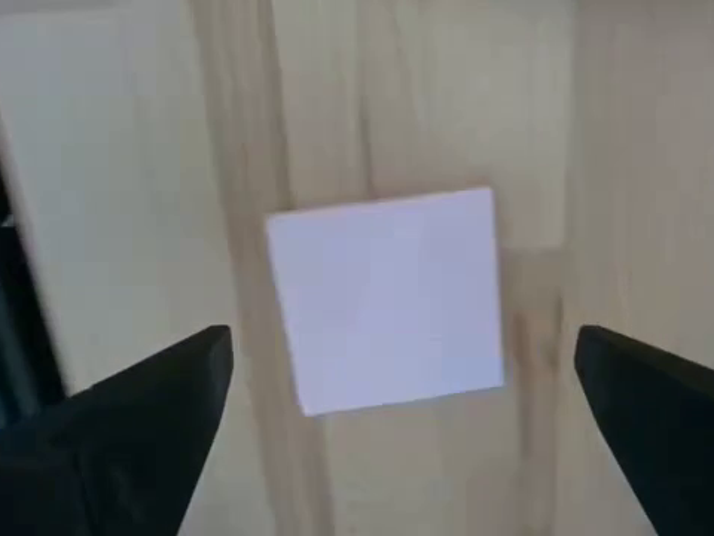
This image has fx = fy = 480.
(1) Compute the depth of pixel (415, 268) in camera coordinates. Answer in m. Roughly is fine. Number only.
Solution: 0.17
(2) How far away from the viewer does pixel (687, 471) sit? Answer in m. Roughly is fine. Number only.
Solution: 0.08
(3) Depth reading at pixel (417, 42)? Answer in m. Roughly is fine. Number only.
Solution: 0.15
